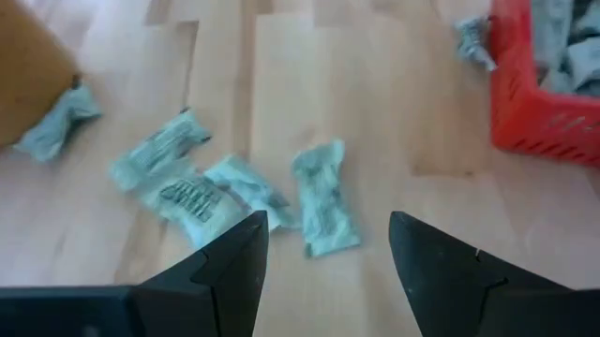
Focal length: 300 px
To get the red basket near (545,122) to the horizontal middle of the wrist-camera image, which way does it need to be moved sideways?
left

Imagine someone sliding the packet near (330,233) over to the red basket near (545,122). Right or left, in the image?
right

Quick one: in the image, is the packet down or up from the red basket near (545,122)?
down

